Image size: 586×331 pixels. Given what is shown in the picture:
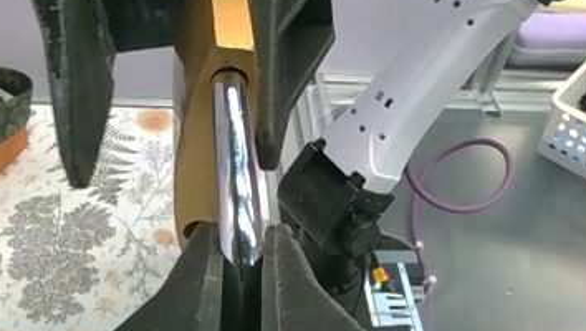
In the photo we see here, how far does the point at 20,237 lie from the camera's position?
67.8 cm

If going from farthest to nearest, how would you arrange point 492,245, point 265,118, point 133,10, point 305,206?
1. point 492,245
2. point 305,206
3. point 133,10
4. point 265,118

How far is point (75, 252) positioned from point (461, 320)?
373 millimetres

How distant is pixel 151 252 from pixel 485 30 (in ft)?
1.22

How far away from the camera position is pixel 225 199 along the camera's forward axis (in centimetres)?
14.1

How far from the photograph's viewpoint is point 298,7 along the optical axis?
0.22 meters

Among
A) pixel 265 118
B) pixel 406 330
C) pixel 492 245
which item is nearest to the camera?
pixel 265 118

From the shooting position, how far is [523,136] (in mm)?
897

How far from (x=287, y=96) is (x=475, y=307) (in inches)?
21.21

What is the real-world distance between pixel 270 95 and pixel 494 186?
0.69 m

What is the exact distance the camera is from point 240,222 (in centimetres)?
13.6

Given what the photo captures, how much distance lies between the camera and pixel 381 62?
932 millimetres

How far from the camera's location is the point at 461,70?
0.56 metres

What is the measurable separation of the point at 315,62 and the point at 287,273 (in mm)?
134

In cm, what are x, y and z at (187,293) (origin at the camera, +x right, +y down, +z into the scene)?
(-1.5, 1.8, 10.0)

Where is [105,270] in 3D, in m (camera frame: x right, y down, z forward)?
(-0.178, 0.099, 0.665)

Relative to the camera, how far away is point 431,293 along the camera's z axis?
0.70 meters

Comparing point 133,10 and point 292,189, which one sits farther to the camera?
point 292,189

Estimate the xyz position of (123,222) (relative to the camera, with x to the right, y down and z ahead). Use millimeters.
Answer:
(-172, 57, 710)

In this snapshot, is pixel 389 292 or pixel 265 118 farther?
pixel 389 292

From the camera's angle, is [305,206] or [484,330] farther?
[484,330]

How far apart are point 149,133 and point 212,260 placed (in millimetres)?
712

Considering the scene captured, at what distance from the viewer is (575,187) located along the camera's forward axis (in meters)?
0.84
